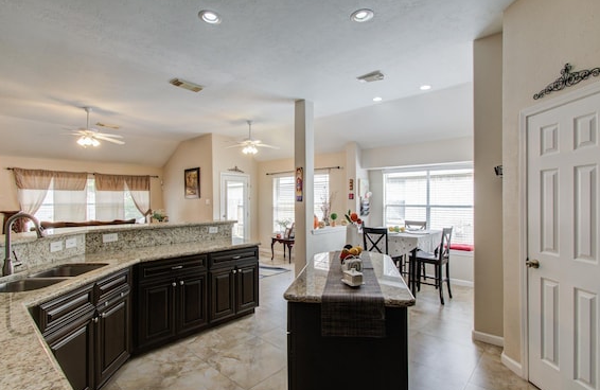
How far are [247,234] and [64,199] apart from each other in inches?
173

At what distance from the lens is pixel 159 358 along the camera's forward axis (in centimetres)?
272

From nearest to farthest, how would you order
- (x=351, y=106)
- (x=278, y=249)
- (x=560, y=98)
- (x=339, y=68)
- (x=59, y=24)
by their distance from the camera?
1. (x=560, y=98)
2. (x=59, y=24)
3. (x=339, y=68)
4. (x=351, y=106)
5. (x=278, y=249)

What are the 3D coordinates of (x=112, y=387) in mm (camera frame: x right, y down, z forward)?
(-1443, 1490, 2305)

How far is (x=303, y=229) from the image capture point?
4522 mm

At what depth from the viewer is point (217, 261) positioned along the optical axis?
331cm

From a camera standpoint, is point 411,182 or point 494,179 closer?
point 494,179

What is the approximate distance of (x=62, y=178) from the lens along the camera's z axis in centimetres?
721

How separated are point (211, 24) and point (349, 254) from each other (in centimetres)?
228

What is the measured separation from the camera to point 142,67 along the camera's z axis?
344cm

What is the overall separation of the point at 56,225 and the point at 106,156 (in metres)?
2.01

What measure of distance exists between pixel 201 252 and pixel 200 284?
1.13ft

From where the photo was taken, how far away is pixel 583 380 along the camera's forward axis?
1.86 metres

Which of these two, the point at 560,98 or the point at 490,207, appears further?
the point at 490,207

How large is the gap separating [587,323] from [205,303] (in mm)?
3186

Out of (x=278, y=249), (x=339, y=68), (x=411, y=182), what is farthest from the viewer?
(x=278, y=249)

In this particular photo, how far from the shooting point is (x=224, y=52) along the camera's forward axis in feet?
10.2

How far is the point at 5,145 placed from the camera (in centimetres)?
630

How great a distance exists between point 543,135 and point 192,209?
6937 mm

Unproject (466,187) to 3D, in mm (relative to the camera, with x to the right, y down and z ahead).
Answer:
(3019, -138, 5326)

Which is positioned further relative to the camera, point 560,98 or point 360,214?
point 360,214

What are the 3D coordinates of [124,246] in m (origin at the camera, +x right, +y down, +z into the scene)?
(-1.87, 0.55, 3.22)

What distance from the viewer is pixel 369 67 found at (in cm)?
346
